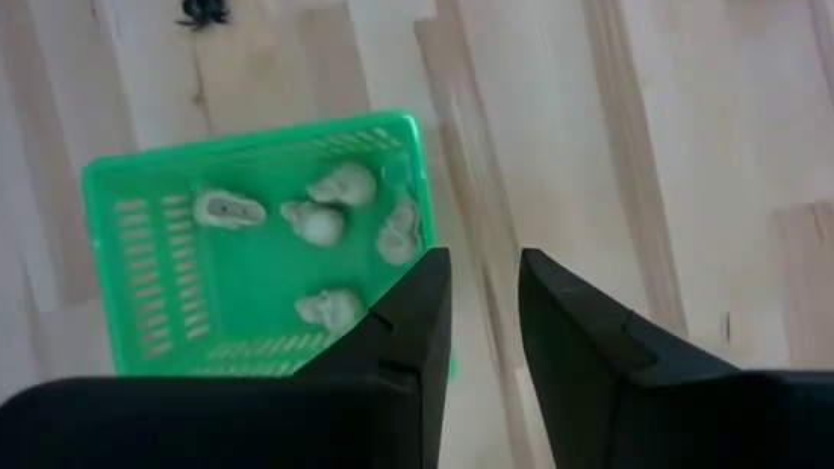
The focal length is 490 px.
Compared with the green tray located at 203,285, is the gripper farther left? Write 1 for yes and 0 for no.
0
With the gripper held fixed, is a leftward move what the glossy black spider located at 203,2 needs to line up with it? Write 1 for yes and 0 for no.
0
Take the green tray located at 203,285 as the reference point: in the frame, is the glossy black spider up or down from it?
Up
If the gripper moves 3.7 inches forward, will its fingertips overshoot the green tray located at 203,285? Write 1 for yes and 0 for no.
0
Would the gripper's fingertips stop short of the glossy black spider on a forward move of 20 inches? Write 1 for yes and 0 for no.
0
